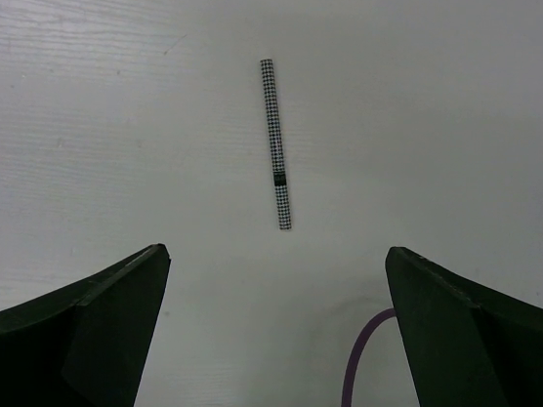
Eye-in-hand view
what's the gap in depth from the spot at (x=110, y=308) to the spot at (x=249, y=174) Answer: 19.2 centimeters
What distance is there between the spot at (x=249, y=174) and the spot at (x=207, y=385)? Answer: 17.3 centimeters
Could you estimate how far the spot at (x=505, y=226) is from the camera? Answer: 33.9 centimeters
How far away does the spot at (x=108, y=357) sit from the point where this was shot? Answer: 10.0 centimeters
